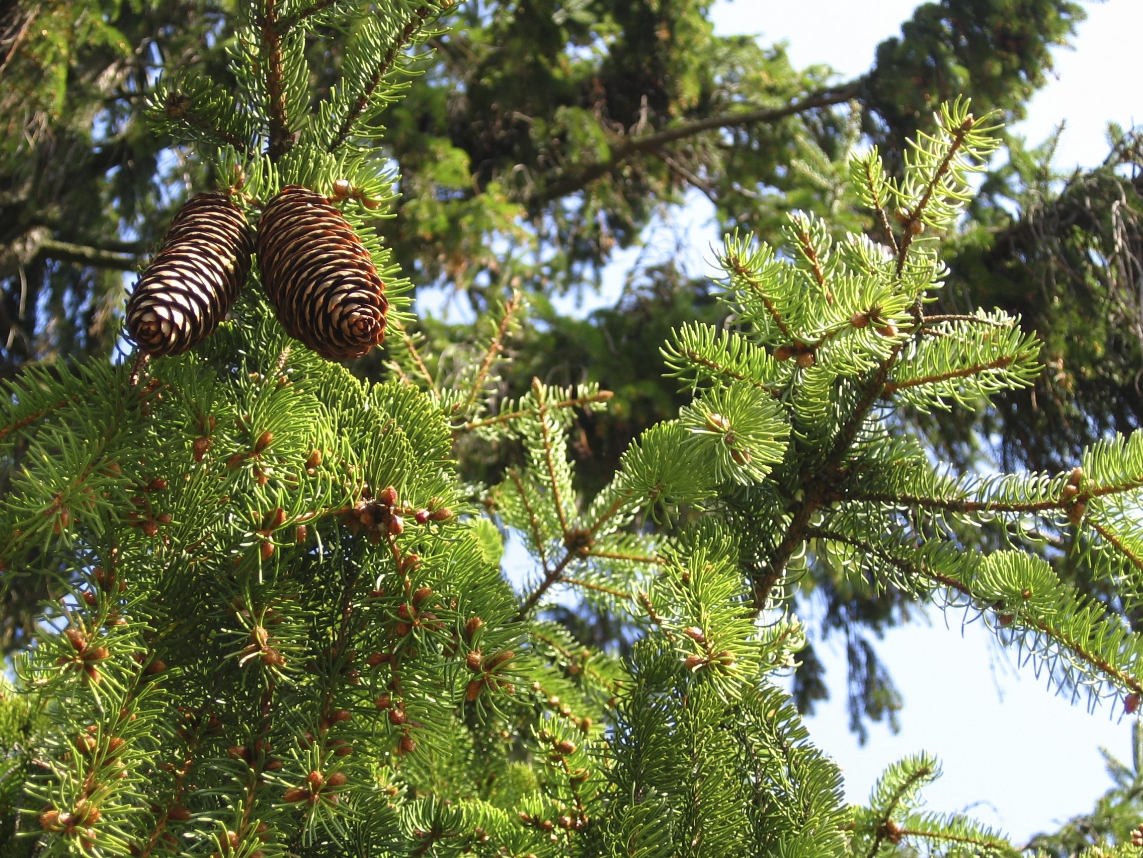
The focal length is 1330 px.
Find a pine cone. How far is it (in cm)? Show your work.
Pixel: (319, 275)
Endpoints: (278, 195), (360, 355)
Apparent size = sqrt((360 - 278)^2 + (355 - 195)^2) = 180 px
Real size ≈ 8.0 cm
Depth = focal length * real size / apparent size = 1330 * 8.0 / 180 = 59.1 cm
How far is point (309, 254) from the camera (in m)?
0.59
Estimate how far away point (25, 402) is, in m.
0.60
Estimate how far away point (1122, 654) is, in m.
0.61
